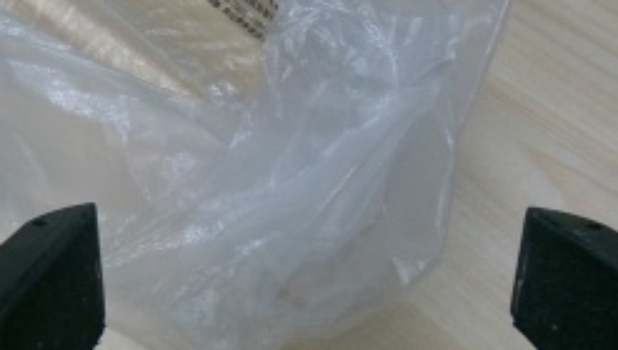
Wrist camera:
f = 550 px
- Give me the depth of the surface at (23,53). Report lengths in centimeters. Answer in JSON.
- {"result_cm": 21.0}
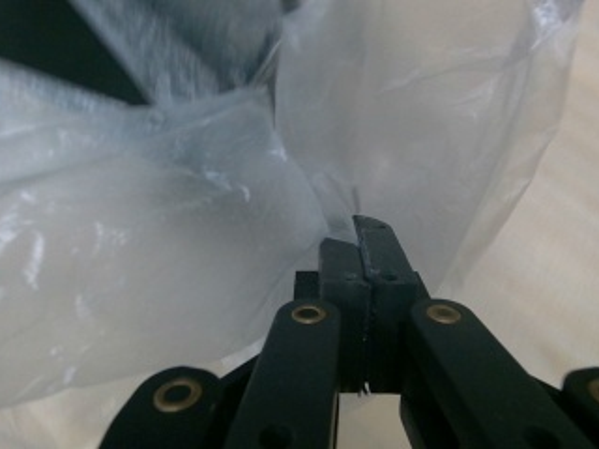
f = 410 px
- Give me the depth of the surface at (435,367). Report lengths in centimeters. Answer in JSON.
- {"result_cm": 6.1}
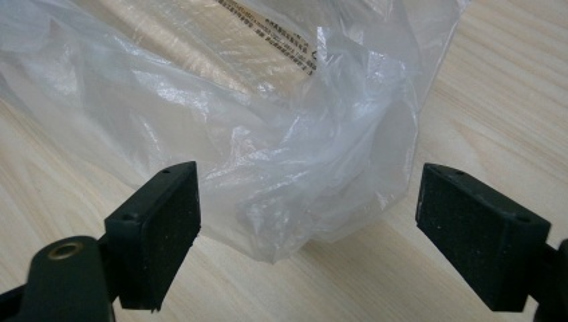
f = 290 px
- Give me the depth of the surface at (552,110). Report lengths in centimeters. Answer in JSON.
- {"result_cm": 15.9}
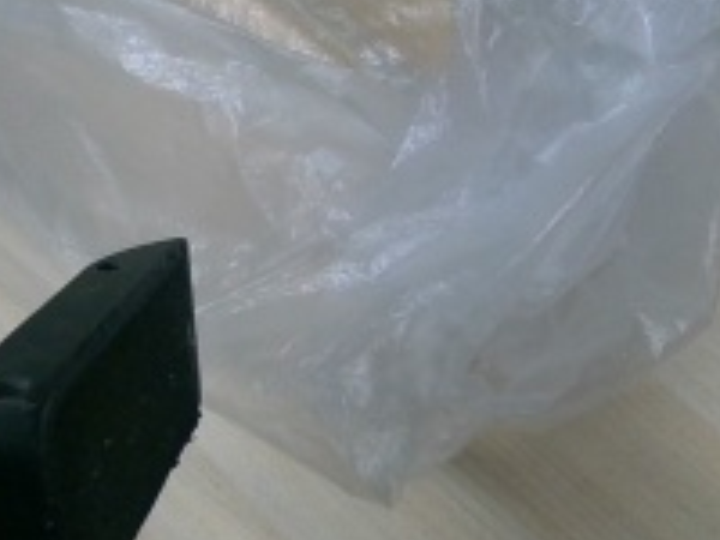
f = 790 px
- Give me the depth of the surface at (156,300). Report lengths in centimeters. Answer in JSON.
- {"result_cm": 8.9}
